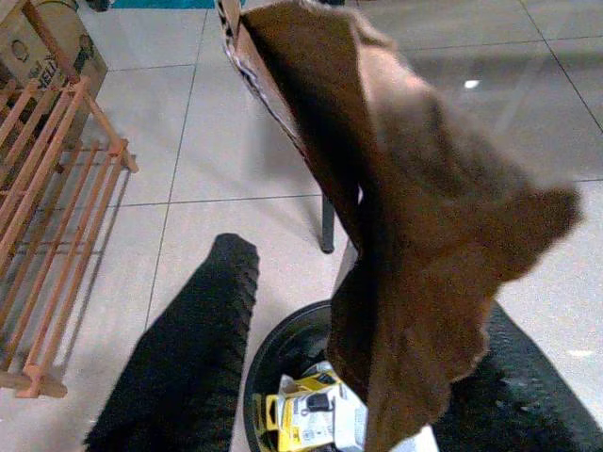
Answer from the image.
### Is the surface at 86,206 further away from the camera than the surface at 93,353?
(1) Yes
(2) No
1

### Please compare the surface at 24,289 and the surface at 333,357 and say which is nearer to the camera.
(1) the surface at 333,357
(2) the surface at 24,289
1

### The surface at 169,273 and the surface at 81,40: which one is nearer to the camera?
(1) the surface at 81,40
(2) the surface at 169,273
2

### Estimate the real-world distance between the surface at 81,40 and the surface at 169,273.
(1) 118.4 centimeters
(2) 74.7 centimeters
2

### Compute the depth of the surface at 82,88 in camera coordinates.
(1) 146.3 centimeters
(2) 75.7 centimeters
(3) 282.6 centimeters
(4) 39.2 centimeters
2

